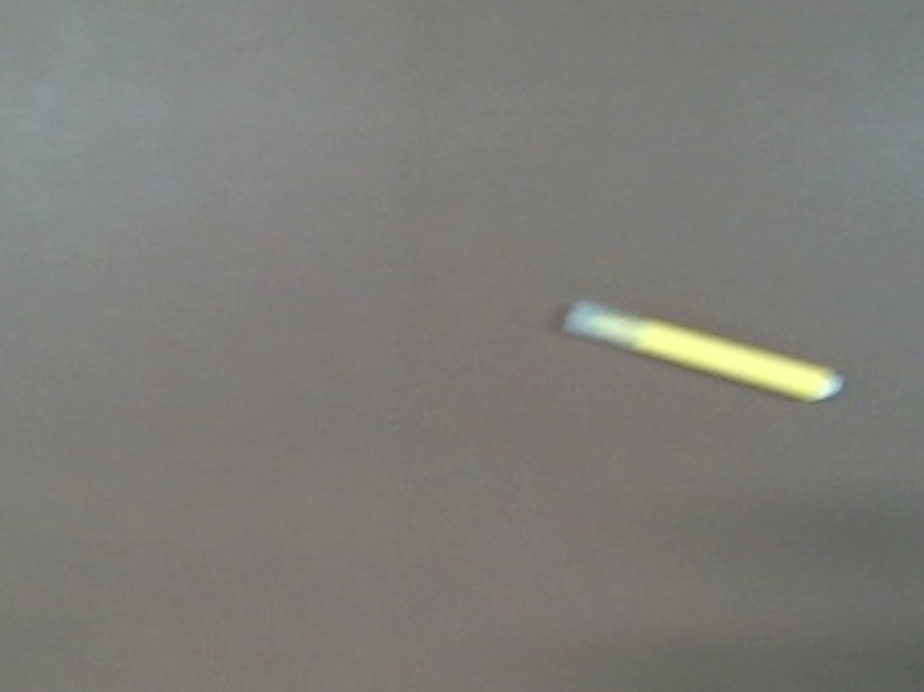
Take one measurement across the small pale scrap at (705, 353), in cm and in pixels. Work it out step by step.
Actual span ≈ 14.0 cm
Endpoints: (564, 314), (839, 391)
Span in the image = √((839 - 564)² + (391 - 314)²) = 286 px
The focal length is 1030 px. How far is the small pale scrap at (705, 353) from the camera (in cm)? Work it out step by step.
Distance from the camera = focal length · actual span / span in the image = 1030 · 14.0 / 286 = 50.4 cm
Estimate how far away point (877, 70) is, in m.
0.48
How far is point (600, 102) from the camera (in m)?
0.49
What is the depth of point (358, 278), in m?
0.52
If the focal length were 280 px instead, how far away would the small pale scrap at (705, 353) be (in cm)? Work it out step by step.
Distance from the camera = focal length · actual span / span in the image = 280 · 14.0 / 286 = 13.7 cm
